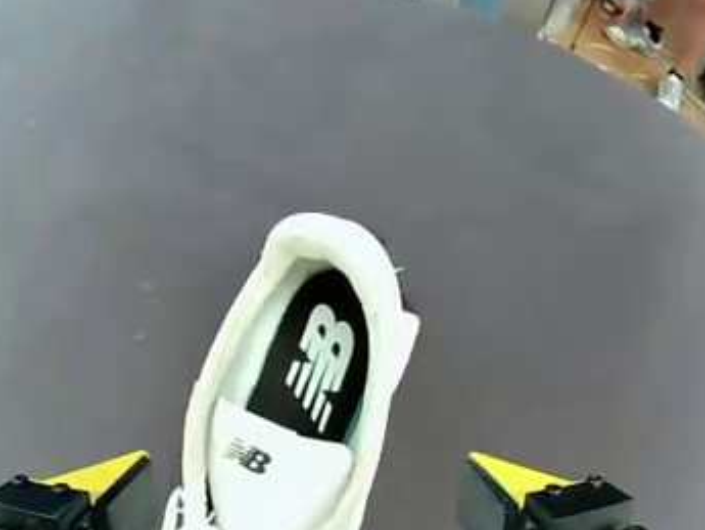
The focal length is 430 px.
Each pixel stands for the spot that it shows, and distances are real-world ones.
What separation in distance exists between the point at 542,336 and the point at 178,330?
236 mm

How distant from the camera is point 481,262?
0.276 meters

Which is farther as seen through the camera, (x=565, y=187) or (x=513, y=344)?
(x=565, y=187)

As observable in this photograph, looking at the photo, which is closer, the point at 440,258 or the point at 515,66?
the point at 440,258

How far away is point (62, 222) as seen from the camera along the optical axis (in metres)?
0.285

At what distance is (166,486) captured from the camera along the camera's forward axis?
0.745ft

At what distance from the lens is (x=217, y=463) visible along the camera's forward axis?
0.499ft

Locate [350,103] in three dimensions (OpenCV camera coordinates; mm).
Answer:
(0, -123, 315)

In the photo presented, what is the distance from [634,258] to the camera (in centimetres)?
27.8

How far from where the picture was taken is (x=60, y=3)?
38.8 centimetres

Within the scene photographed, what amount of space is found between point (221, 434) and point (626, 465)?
26.4cm

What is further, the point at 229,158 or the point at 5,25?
the point at 5,25

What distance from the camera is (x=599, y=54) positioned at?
1.357 meters

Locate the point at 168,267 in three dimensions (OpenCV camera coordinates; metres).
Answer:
(-0.123, 0.000, 0.273)

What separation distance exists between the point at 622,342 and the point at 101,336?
14.28 inches

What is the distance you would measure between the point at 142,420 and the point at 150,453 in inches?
0.87

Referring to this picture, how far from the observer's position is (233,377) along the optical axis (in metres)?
0.185

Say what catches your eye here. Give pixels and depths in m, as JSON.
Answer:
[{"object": "tongue", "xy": [256, 494], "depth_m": 0.146}, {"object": "insole", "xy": [313, 371], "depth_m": 0.215}, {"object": "shoe", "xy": [283, 310], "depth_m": 0.209}]
